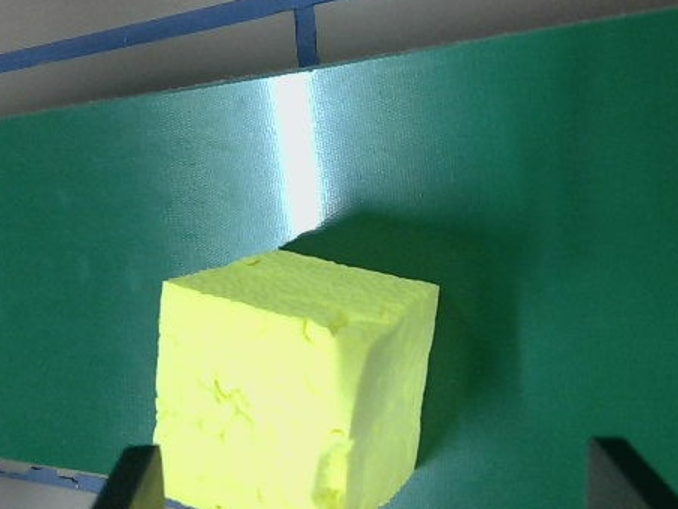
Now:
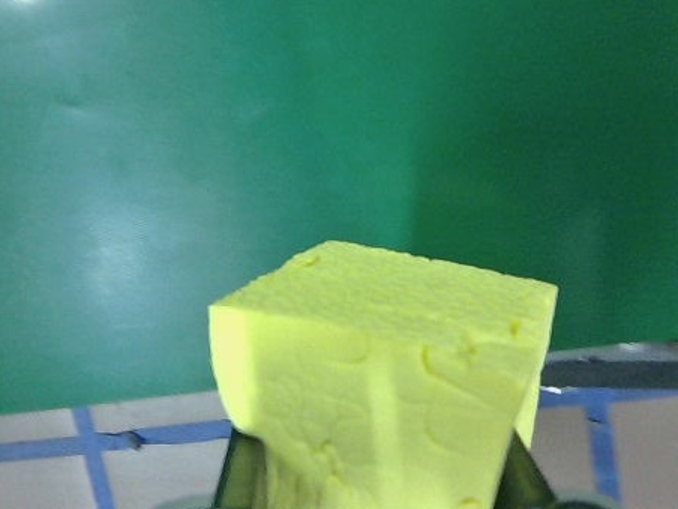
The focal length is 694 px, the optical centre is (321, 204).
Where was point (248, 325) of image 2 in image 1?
moved
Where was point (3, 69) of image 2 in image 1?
[371, 134]
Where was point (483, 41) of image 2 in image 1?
out of view
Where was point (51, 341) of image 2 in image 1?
hidden
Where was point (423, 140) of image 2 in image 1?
out of view
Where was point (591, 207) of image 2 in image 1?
out of view
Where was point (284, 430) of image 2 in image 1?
moved
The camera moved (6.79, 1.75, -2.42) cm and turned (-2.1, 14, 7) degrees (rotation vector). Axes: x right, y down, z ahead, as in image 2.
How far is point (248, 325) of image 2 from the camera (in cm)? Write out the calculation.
Same point in image 1: it moved, so can't triangulate
Depth: about 13.8 cm
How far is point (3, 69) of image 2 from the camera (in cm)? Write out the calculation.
Same point in image 1: (371, 134)
Lens distortion: small
Without the rotation = (371, 134) rotated by (2.1, -14, -7) degrees = (190, 112)
Parallax in x = 190 - 3 = 187 px
Pixels from centre = 190 - 321 = -131 px
Depth = (focal length * move right - pixels from centre * move ahead) / parallax = (694 * 6.79 - (-131) * (-2.42)) / 187 = (4712.26 - 317.02) / 187 = 4395.24 / 187 = 23.5 cm
